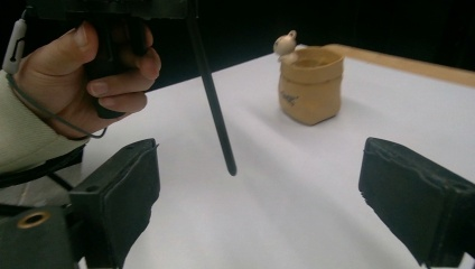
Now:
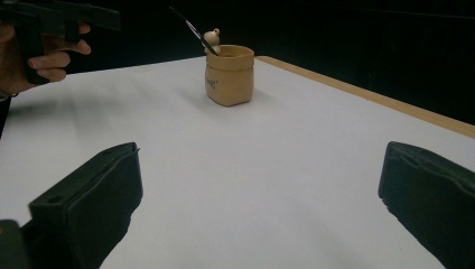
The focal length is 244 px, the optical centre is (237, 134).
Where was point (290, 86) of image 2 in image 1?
[383, 87]
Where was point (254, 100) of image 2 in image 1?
[343, 113]
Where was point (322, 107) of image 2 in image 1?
[440, 115]
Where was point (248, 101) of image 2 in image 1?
[335, 115]
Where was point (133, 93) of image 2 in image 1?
[199, 115]
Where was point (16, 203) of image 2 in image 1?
out of view
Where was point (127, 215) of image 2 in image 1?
on the gripper
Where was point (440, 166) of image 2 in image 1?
on the gripper
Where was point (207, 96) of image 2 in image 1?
[283, 113]
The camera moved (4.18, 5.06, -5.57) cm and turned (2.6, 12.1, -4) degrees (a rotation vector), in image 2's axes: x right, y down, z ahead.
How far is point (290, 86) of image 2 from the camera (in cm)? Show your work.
In image 1: (383, 87)
Lens distortion: small
Corrected for the turn = (383, 87) rotated by (-2.6, -12.1, 4) degrees = (322, 110)
Shift in x = 322 - 290 = 32 px
Pixels from centre = 322 - 237 = 85 px
Depth = (focal length · move right - pixels from centre · move ahead) / shift = (244 · 4.18 - 85 · (-5.57)) / 32 = (1019.92 - (-473.45)) / 32 = 1493.37 / 32 = 46.7 cm
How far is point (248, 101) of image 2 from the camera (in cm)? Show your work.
In image 1: (335, 115)
Lens distortion: small
Corrected for the turn = (335, 115) rotated by (-2.6, -12.1, 4) degrees = (280, 132)
Shift in x = 280 - 248 = 32 px
Pixels from centre = 280 - 237 = 43 px
Depth = (focal length · move right - pixels from centre · move ahead) / shift = (244 · 4.18 - 43 · (-5.57)) / 32 = (1019.92 - (-239.51)) / 32 = 1259.43 / 32 = 39.4 cm
